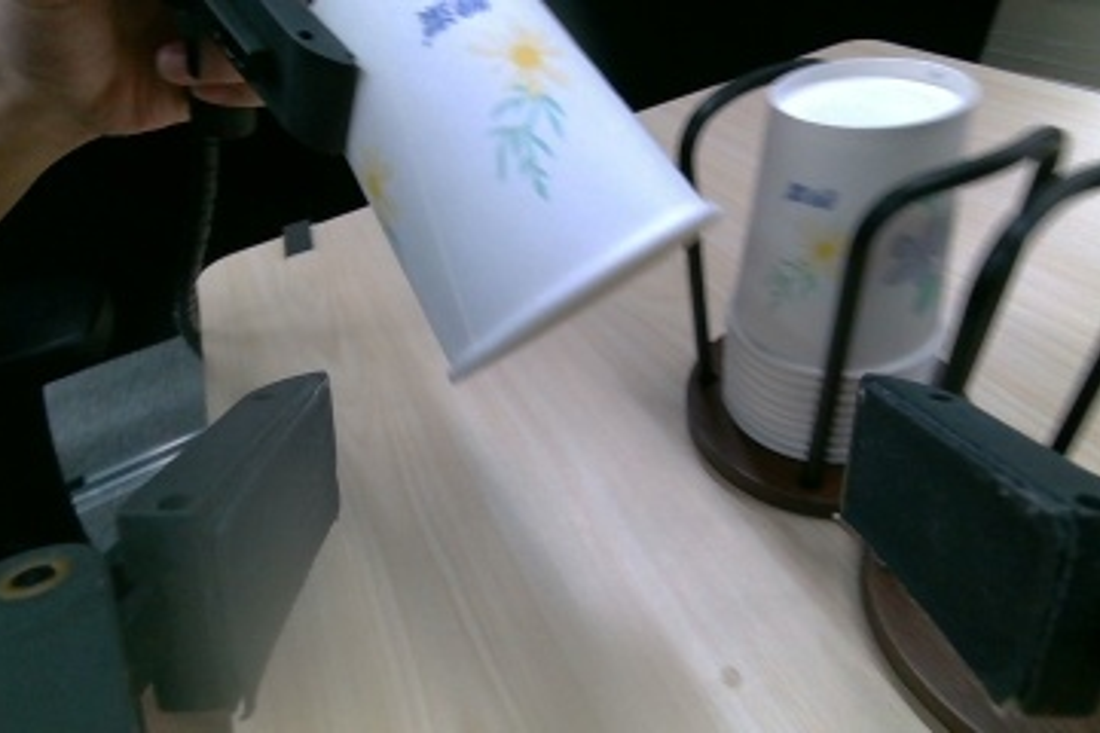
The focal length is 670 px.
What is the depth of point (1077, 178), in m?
0.15
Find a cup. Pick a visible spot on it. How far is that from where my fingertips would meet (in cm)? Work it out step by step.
Where the fingertips would meet: pixel (583, 404), depth ≈ 11.2 cm
Cup: pixel (530, 193), depth ≈ 12.3 cm
Forward = object depth - fingertip depth = 12.3 - 11.2 = 1.1 cm
Right of the fingertips ≈ -0.9 cm
Down from the fingertips ≈ -3.8 cm
Straight-line distance = sqrt(forward^2 + right^2 + down^2) = sqrt(1.1^2 + (-0.9)^2 + (-3.8)^2) = 4.1 cm
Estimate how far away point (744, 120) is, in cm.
50.5
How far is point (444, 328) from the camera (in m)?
0.14
